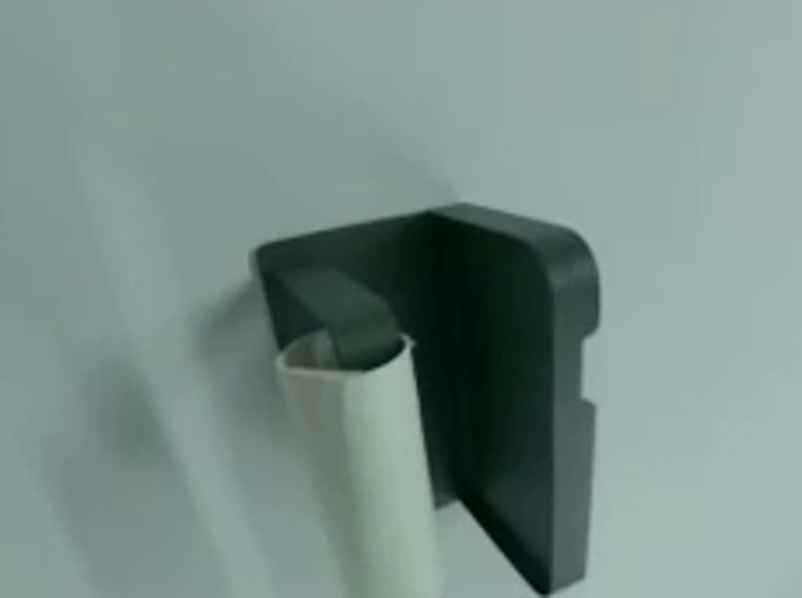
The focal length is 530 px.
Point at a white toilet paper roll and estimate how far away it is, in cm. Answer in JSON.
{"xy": [355, 421], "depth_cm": 14.9}
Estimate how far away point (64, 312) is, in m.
0.173
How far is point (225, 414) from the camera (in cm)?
21.4
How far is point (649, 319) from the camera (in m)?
0.286
